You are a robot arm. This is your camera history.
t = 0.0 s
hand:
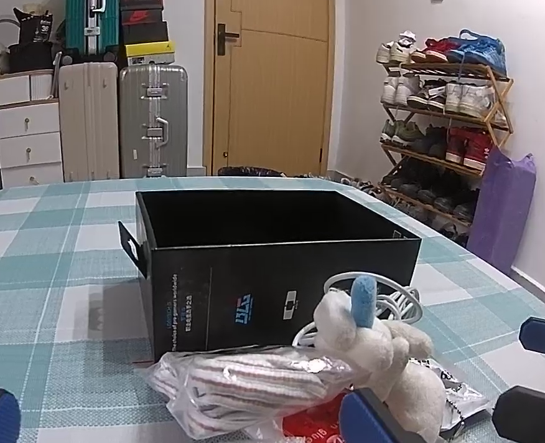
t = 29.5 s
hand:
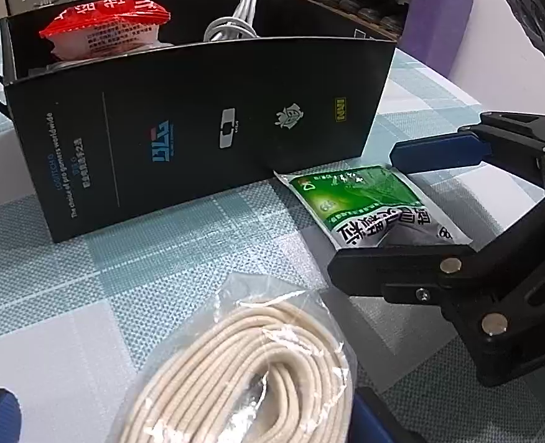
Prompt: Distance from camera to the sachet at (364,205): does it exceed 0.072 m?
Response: Yes.

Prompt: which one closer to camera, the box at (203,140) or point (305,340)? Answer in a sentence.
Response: Point (305,340) is in front.

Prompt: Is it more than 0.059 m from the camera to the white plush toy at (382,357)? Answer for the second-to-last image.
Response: Yes.

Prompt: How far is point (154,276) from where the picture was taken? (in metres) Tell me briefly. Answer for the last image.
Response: About 0.138 m.

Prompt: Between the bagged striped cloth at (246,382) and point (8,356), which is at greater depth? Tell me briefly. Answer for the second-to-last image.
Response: Point (8,356), by depth.

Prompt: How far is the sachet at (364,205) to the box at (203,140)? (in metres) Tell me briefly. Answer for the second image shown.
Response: Around 0.076 m.

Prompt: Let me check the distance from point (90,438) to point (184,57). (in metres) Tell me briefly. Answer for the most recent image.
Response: approx 0.127 m

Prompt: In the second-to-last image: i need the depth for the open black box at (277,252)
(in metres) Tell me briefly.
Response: Close to 0.203 m.

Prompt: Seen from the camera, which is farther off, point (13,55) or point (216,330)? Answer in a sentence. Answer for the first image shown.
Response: That's point (13,55).

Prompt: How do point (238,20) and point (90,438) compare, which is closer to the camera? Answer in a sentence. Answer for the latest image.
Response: Pretty sure it's point (90,438).

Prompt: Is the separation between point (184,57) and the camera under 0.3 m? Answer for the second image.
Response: Yes.

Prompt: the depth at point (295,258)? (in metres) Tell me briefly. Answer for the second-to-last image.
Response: Approximately 0.209 m.

